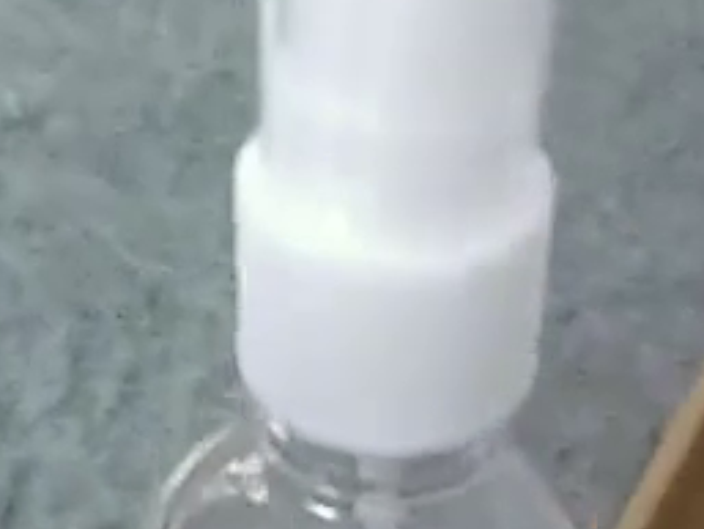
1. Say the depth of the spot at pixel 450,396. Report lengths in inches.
3.8 inches
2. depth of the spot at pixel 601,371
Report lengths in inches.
15.4 inches
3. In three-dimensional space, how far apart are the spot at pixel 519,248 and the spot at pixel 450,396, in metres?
0.013 metres
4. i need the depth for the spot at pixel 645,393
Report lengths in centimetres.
38.6 centimetres
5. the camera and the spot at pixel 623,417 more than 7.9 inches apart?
Yes
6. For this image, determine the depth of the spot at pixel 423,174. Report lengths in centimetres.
8.6 centimetres
